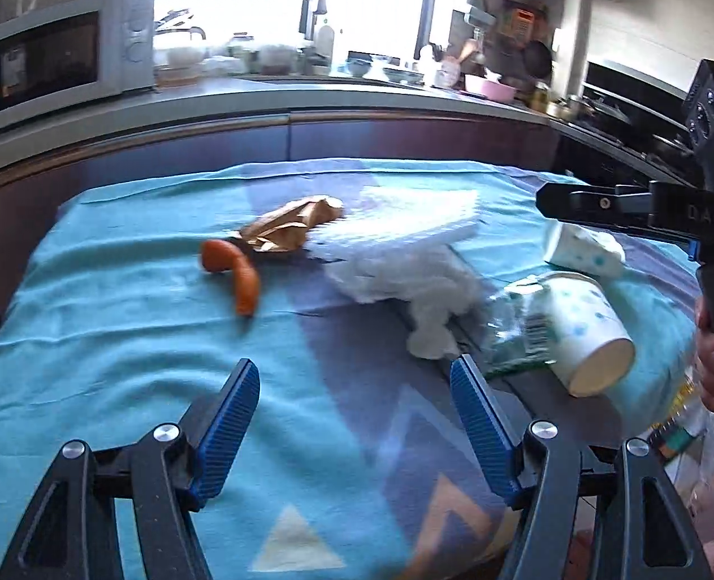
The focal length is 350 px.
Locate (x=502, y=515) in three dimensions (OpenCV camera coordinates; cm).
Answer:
(6.9, 10.8, 13.0)

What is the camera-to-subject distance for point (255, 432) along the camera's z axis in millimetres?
156

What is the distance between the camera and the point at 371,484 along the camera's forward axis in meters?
0.142

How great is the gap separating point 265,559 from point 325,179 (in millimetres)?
403

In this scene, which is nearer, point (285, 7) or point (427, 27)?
point (285, 7)

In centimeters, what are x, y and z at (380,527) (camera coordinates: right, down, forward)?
(1.0, 10.3, 12.5)

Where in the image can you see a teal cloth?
[136, 336]

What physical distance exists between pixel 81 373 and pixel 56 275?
0.122 m

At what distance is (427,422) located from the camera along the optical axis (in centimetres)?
17.4

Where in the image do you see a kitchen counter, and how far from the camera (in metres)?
(215, 99), 0.533 metres

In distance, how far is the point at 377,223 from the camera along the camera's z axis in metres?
0.241

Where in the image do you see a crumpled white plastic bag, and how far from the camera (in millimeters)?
(407, 274), 226 millimeters

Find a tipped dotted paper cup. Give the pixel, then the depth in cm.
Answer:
(588, 336), 17.4 cm

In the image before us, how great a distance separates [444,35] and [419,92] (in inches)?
35.78

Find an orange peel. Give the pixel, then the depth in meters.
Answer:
(237, 269), 0.231 meters

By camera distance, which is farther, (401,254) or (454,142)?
(454,142)

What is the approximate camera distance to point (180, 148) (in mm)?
544

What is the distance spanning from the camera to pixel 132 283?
0.740 ft

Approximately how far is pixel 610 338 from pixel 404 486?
0.470 feet

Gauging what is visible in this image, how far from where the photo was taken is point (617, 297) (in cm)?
29.4

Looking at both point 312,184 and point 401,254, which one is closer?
point 401,254

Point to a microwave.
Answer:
(62, 53)

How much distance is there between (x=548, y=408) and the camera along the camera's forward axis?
184mm
